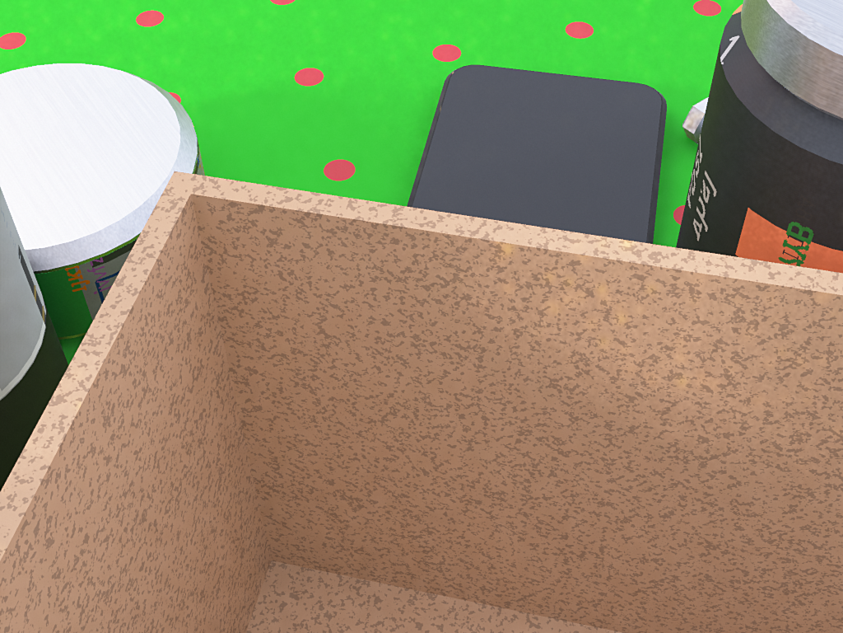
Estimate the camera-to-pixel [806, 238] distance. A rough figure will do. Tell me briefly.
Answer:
That's 21 cm.
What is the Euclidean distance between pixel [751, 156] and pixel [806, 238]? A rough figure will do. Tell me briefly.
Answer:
About 2 cm, straight-line.
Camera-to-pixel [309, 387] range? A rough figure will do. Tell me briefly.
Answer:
Somewhere near 22 cm.
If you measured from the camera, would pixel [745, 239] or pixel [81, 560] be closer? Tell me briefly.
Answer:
Pixel [81, 560] is nearer the lens.
